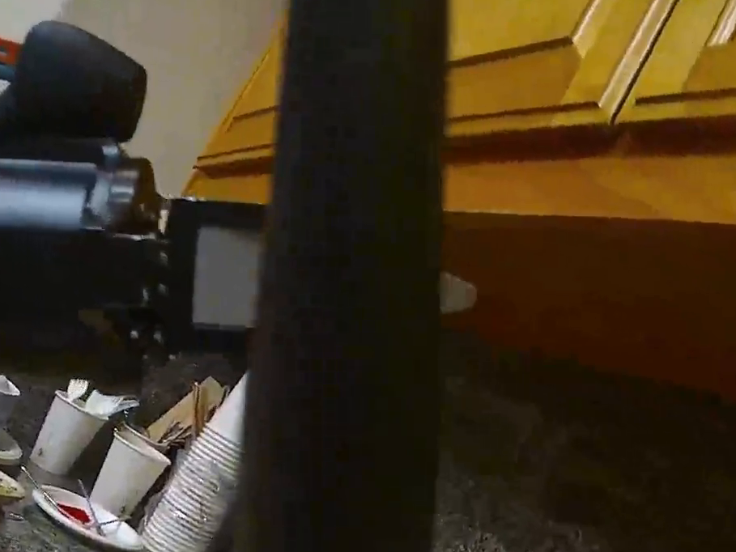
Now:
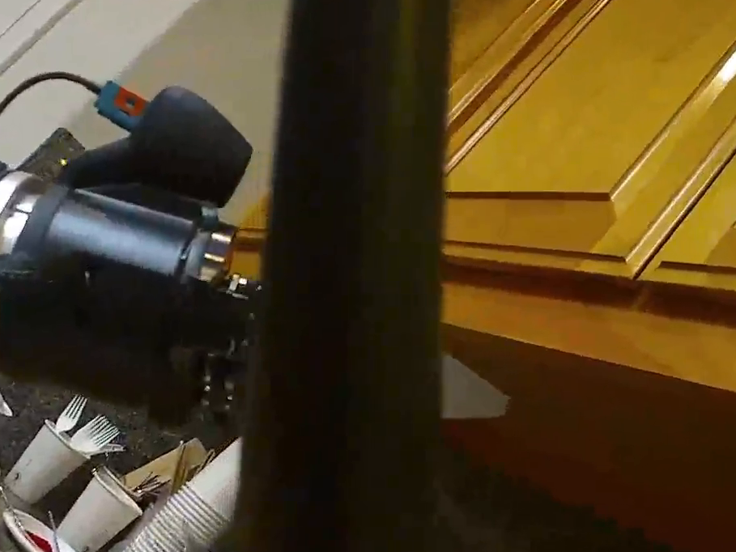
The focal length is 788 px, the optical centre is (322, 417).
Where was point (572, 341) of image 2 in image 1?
[557, 203]
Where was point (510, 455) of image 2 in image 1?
[522, 332]
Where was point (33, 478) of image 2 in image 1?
[57, 451]
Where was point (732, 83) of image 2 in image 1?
out of view
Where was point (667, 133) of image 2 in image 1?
out of view
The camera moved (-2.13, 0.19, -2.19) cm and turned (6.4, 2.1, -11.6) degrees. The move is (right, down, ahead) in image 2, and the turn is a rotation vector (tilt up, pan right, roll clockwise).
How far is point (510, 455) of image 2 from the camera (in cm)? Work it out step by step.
Match in image 1: (522, 332)
Lens distortion: small
Without the rotation = (522, 332) rotated by (-6.4, -2.1, 11.6) degrees = (495, 459)
Shift in x = 495 - 510 = -15 px
Pixels from centre = 495 - 322 = 173 px
Depth = (focal length * move right - pixels from centre * move ahead) / shift = (788 * (-2.13) - 173 * (-2.19)) / (-15) = (-1678.44 - (-378.87)) / (-15) = -1299.57 / (-15) = 86.6 cm
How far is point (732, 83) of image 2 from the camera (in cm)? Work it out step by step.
Match in image 1: out of view, so can't triangulate
Estimated depth ~ 60.6 cm
